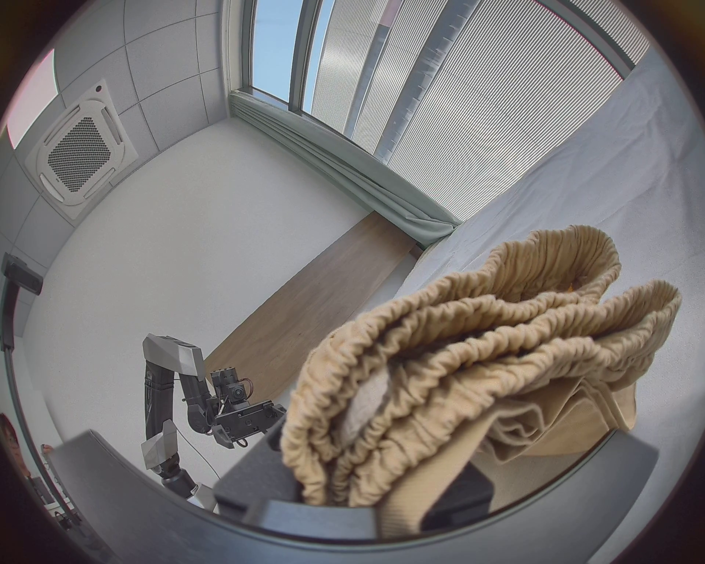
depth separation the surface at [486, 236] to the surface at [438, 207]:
51.3 cm.
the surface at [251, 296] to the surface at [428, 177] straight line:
122.9 cm.
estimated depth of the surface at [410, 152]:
96.2 cm.
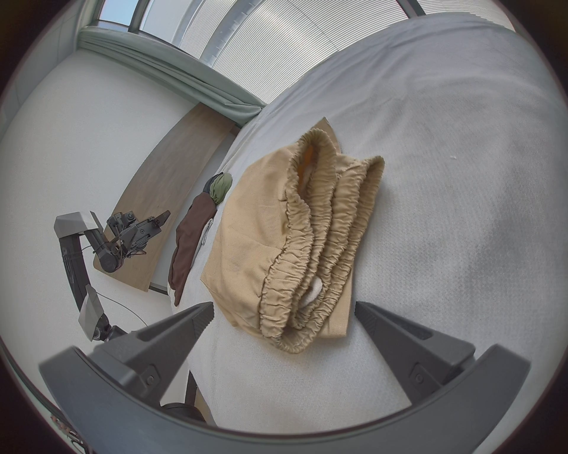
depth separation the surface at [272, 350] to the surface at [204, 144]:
92.3 cm.
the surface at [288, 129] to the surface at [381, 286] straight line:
37.1 cm.
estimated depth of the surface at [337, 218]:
10.0 cm.
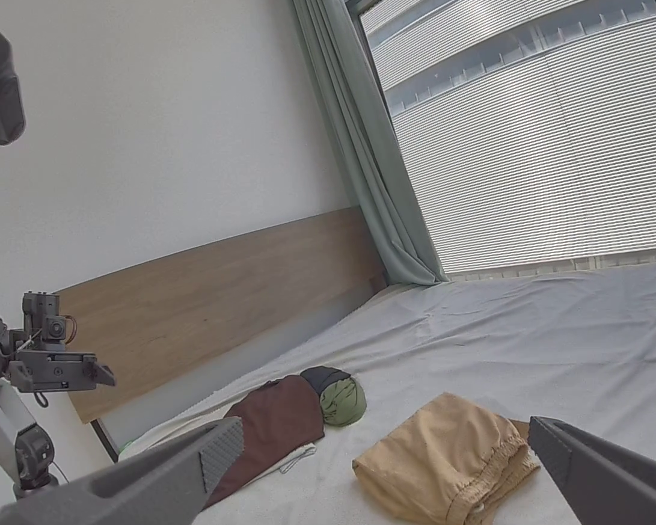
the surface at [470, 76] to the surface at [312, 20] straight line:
95.0 cm.
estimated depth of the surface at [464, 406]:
48.5 cm.
